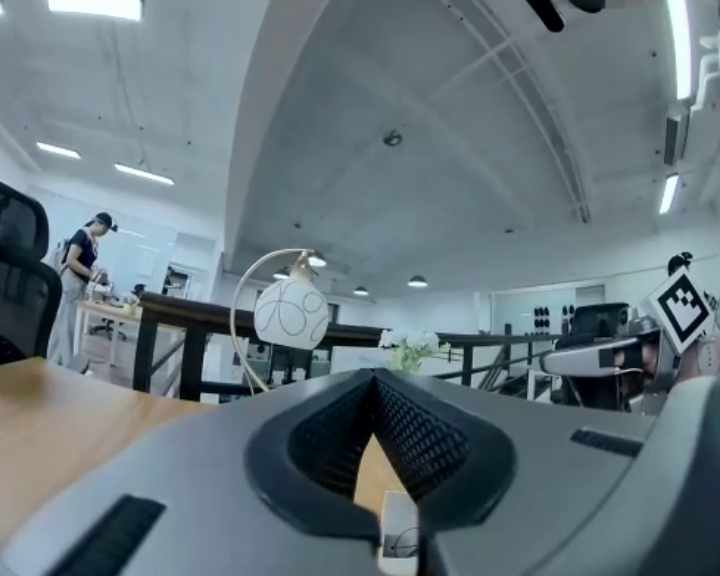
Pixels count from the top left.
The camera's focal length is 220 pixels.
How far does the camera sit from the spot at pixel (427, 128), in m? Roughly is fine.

2.3 meters

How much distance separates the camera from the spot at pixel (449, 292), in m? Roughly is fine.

6.5 meters

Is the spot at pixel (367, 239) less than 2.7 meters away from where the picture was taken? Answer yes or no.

no

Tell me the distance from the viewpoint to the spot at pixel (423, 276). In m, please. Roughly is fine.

6.3 meters

